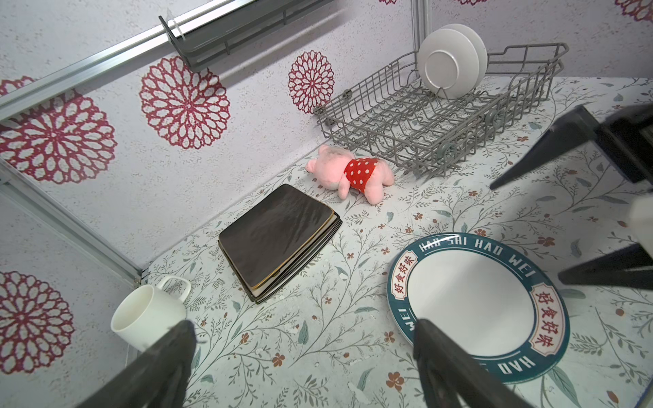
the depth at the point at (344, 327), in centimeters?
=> 33.8
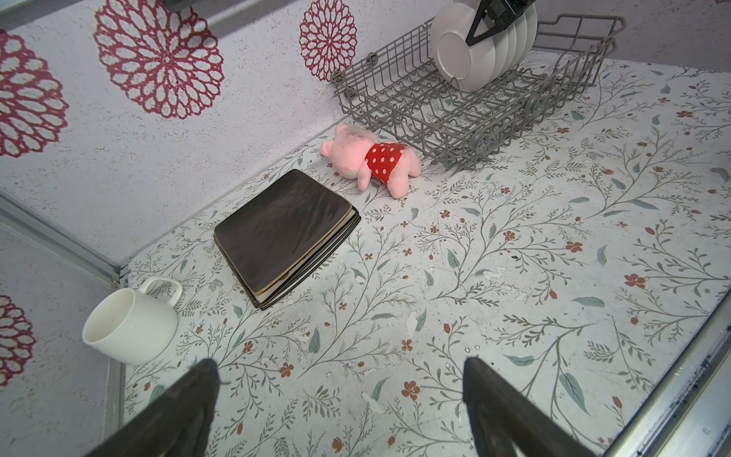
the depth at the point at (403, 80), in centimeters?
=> 76.1
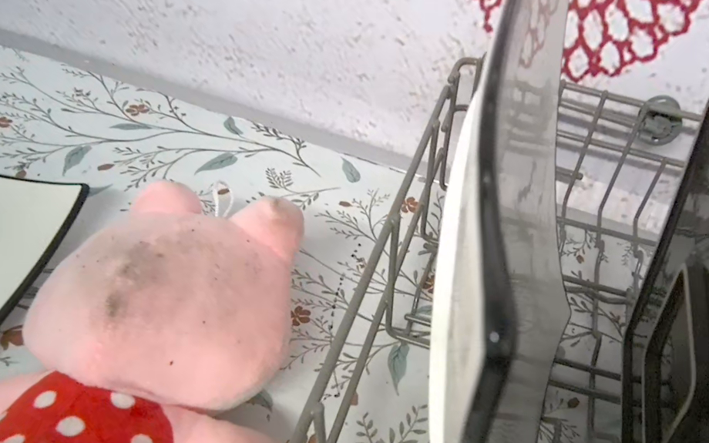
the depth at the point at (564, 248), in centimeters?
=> 37.2
